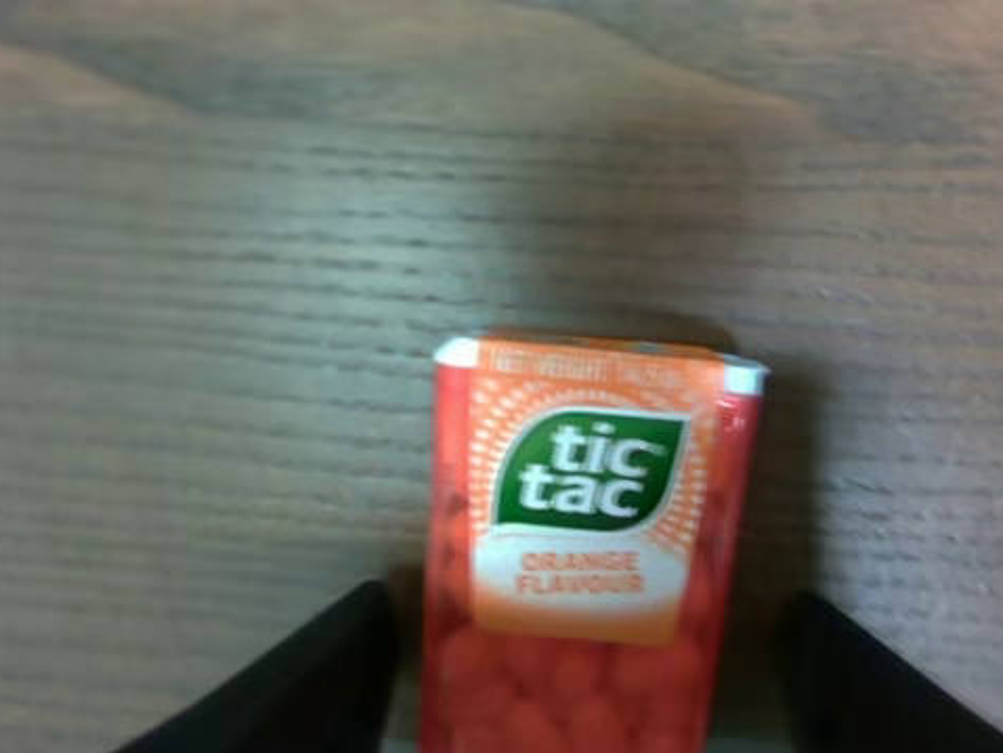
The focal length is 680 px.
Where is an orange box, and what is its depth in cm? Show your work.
Pixel: (596, 428)
Opposite edges: (430, 541), (734, 556)
Apparent size = √((734 − 430)² + (556 − 541)²) = 304 px
Physical size ≈ 3.7 cm
Depth = focal length × physical size / apparent size = 680 × 3.7 / 304 = 8.3 cm
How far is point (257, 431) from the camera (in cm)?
9.6
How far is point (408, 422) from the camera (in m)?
0.096
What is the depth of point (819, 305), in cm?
9.3
